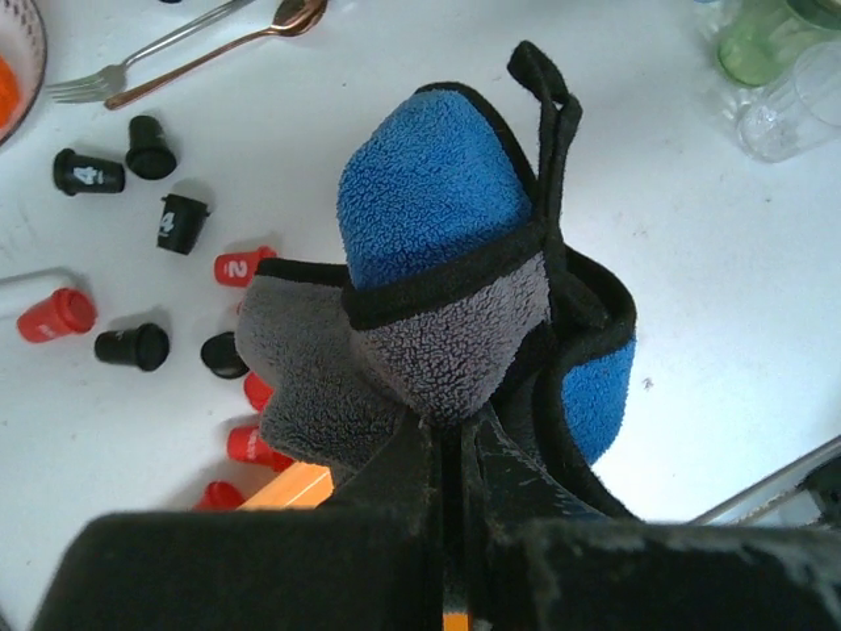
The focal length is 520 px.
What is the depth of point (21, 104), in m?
0.401
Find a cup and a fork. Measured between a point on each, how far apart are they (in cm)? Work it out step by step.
Cup: at (795, 117), depth ≈ 40.7 cm
Fork: at (103, 84), depth ≈ 43.1 cm
Gap across the image ≈ 57.0 cm
Depth gap = 43.1 − 40.7 = 2.4 cm
Total distance = √(gap across the image² + depth gap²) = √(57.0² + 2.4²) = 57.1 cm
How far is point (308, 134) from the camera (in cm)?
44.0
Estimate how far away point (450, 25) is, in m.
0.468
